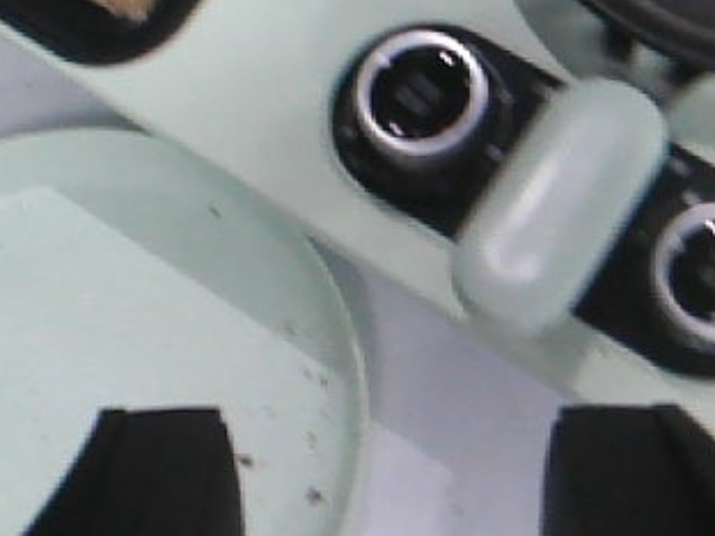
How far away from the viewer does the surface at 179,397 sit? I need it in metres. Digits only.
0.349
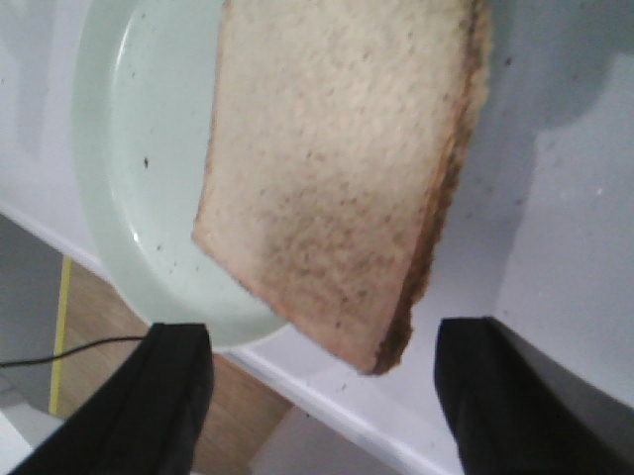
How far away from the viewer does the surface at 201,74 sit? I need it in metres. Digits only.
0.223
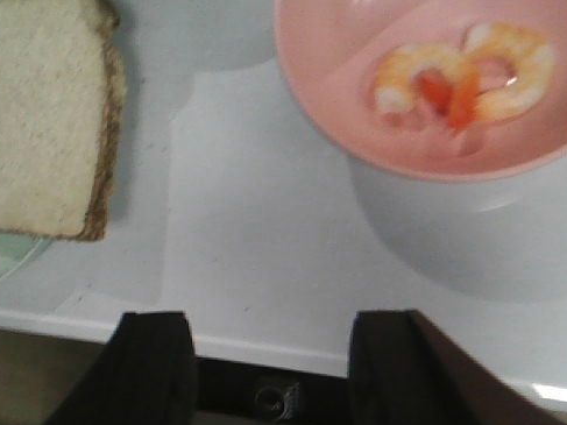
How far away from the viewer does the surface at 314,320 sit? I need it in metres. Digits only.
0.274
